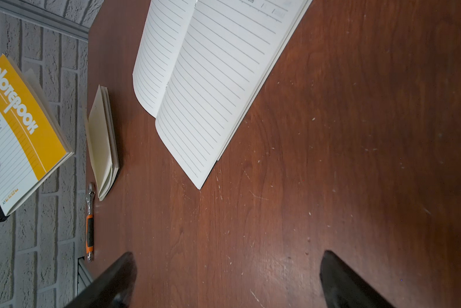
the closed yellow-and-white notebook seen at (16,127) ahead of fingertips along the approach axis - 0.217m
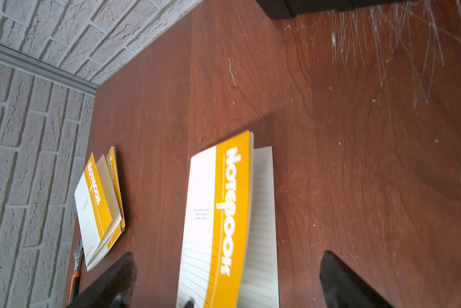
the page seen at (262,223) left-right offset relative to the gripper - right 0.035m
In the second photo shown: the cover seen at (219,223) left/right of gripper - left
